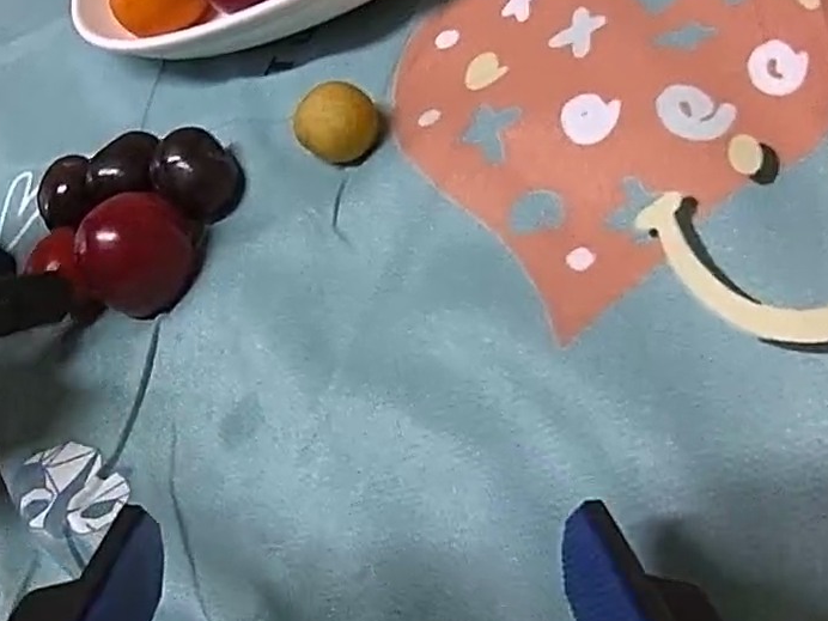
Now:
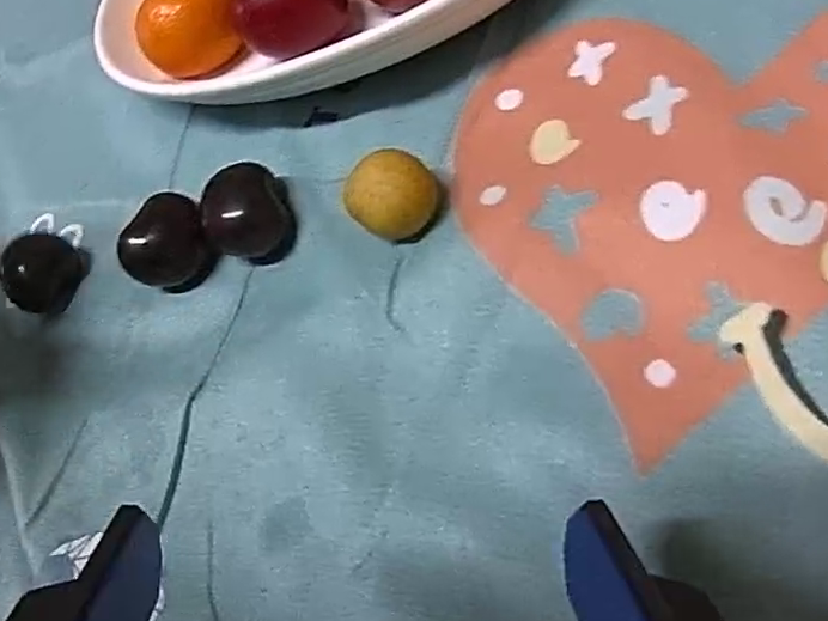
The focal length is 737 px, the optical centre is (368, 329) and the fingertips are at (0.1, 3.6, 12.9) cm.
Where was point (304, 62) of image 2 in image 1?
[258, 10]
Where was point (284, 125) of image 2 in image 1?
[245, 75]
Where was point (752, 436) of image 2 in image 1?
[666, 308]
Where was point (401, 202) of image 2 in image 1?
[343, 126]
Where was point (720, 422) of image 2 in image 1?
[637, 298]
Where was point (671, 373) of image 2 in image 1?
[591, 259]
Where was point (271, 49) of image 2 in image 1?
[231, 5]
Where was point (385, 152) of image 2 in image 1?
[330, 84]
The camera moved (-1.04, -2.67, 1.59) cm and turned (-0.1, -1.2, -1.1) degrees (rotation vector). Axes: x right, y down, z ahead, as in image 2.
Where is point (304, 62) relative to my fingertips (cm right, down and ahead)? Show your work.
Same point in image 1: (258, 10)
Lens distortion: too large to triangulate
Depth ≈ 21.4 cm
Right of the camera ≈ -2.0 cm
Down from the camera ≈ -8.1 cm
Offset = (right, down, depth) - fingertips = (-2.0, -8.1, 21.4) - (0.1, 3.6, 12.9) = (-2.1, -11.7, 8.5) cm
If I closed now, would that point be between the fingertips? no
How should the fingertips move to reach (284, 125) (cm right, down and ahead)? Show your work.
Same point in image 1: (245, 75)
Lens distortion: too large to triangulate
Depth ≈ 25.5 cm
Right of the camera ≈ -3.0 cm
Down from the camera ≈ -7.3 cm
Offset = (right, down, depth) - fingertips = (-3.0, -7.3, 25.5) - (0.1, 3.6, 12.9) = (-3.1, -10.9, 12.6) cm
If I closed now, would that point be between the fingertips? no
